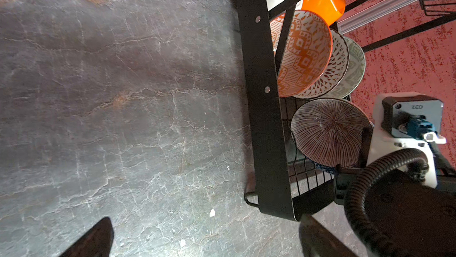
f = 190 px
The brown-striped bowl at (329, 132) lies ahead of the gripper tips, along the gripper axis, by 22.5 centimeters.
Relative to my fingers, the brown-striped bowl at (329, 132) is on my right.
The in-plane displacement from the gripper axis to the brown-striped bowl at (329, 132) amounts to 22.2 centimeters right and 8.2 centimeters down.
